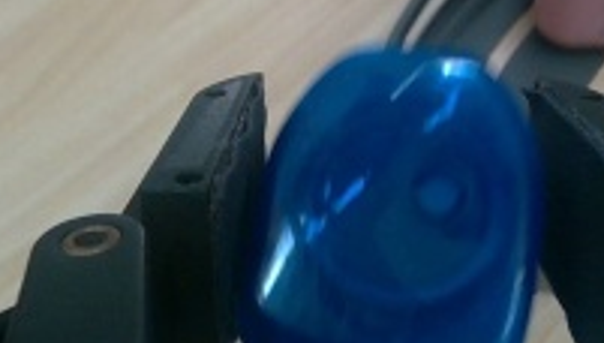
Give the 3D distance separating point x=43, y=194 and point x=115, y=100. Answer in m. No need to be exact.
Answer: 0.05 meters
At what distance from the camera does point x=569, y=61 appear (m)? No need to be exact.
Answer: 0.26 meters
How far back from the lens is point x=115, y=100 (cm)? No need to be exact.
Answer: 29 centimeters
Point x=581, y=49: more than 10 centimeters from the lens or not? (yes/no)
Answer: yes
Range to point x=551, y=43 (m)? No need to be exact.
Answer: 0.26 meters
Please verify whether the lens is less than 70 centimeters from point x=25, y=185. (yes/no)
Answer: yes
